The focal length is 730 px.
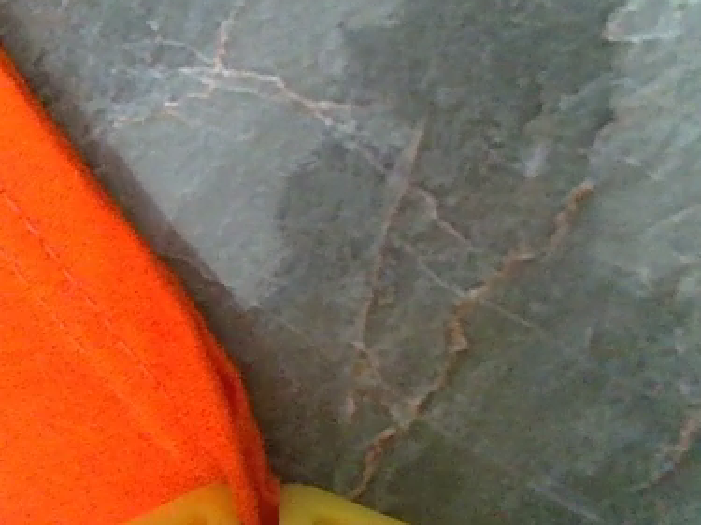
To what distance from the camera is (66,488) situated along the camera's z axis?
9.6 cm

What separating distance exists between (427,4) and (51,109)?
0.047 meters

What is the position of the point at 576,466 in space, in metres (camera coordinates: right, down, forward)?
(0.025, 0.023, 0.087)

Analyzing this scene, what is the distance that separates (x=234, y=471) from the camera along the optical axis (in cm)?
8.7

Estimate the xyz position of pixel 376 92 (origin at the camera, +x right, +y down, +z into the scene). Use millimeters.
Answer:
(3, -19, 81)

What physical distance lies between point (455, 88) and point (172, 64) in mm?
32

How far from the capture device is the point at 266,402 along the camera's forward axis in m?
0.091

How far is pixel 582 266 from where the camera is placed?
0.268 feet

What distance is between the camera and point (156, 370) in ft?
0.292

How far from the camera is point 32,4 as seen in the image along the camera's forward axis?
3.30 inches

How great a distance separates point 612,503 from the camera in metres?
0.087

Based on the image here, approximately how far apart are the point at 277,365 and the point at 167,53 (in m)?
0.040

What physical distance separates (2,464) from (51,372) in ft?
0.055

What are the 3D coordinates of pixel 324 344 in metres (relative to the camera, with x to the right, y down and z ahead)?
(-0.003, 0.010, 0.088)

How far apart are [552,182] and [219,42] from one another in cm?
4.0

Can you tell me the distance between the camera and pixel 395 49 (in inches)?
3.12

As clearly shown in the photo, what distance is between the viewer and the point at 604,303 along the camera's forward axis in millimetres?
82

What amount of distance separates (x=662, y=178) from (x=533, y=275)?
0.016m
